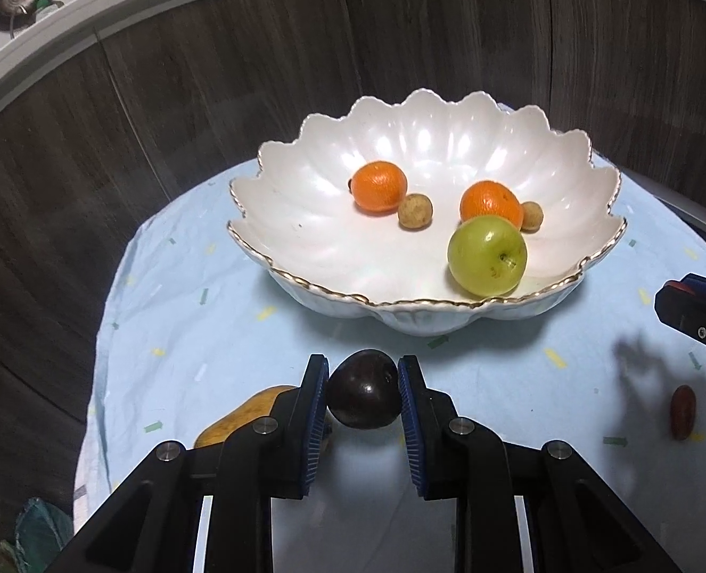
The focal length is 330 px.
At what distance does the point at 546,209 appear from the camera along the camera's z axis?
0.224m

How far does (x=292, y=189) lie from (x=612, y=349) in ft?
0.897

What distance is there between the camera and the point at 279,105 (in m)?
0.487

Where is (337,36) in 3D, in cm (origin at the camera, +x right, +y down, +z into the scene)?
(-3.3, -47.6, 49.2)

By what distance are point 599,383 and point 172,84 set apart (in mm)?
553

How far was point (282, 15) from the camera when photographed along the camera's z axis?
0.393 metres

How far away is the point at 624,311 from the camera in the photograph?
0.539ft

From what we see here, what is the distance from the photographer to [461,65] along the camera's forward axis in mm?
423

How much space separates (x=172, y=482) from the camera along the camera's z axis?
0.178 ft

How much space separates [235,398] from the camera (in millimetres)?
182

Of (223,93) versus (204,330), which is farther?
(223,93)

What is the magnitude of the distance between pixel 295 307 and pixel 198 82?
0.386 m

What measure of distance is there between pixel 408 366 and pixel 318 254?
0.146 meters

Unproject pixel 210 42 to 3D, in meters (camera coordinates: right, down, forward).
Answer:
(-0.211, -0.351, 0.342)

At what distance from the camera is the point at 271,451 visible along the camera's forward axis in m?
0.071

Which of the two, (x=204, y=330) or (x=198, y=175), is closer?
(x=204, y=330)

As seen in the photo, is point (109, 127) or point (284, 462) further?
point (109, 127)
